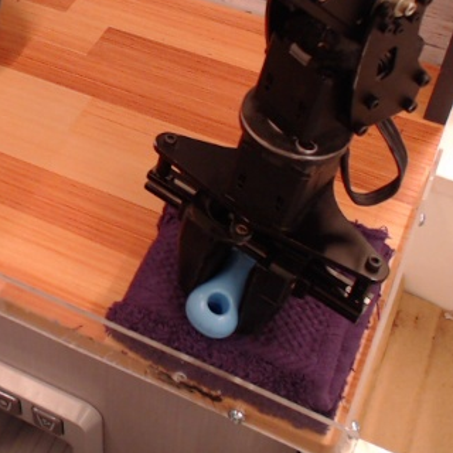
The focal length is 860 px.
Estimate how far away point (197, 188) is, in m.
0.360
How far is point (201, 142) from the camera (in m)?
0.355
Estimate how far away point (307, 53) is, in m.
0.276
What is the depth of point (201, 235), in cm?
34.8
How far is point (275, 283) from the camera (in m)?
0.333
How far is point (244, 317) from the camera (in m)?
0.357
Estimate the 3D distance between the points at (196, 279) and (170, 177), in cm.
4.5
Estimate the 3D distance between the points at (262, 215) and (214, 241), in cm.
3.5
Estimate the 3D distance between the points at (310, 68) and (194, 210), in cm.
9.3
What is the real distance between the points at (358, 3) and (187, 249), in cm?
14.8
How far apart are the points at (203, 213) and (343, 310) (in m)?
0.065
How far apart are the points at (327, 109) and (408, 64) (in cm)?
2.9
